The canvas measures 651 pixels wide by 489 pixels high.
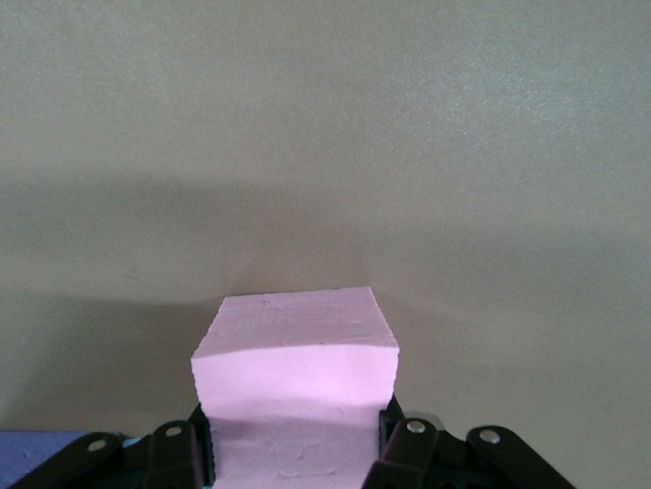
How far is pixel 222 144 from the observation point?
157 millimetres

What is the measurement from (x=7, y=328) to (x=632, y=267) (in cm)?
28.0

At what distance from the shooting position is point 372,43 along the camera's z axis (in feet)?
0.495

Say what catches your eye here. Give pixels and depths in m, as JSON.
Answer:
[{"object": "pale pink foam cube", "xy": [295, 393], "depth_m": 0.116}]

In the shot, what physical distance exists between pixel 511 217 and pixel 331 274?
0.082 metres

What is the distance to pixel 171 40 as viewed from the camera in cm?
14.8

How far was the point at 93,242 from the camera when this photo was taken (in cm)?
16.4

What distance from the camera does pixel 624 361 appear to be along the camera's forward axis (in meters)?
0.188

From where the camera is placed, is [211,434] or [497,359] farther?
[497,359]

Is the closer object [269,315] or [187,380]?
[269,315]

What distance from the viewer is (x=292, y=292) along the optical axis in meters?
0.168

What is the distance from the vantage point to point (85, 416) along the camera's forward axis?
0.597 feet

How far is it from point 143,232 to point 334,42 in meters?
0.108

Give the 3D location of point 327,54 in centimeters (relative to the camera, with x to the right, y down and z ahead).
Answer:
(0.0, -7.4, 15.1)

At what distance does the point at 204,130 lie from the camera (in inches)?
6.13

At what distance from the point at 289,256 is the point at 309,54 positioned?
8.1 centimetres

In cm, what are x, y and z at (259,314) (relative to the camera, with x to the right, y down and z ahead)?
(-2.5, 2.5, 14.4)

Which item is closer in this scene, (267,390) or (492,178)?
(267,390)
